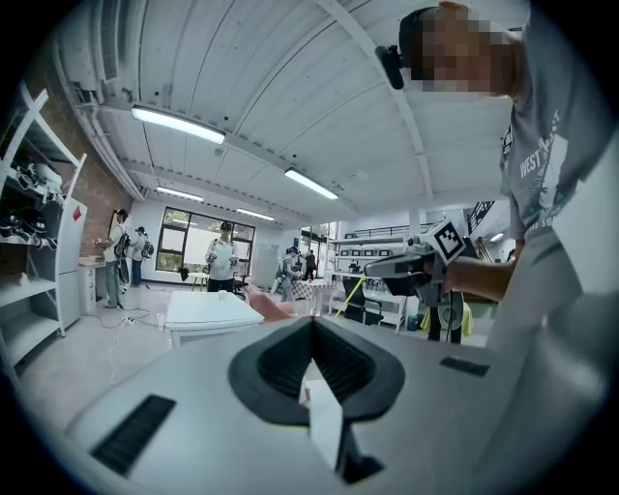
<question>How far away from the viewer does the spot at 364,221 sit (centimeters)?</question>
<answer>686.7</answer>
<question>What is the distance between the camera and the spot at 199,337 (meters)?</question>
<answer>0.757</answer>
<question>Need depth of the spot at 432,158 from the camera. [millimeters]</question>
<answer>1573</answer>
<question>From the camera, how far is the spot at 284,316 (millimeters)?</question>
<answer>1254</answer>
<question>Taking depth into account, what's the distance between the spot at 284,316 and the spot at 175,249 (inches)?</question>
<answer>197.7</answer>
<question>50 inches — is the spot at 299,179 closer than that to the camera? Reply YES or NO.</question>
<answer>NO</answer>
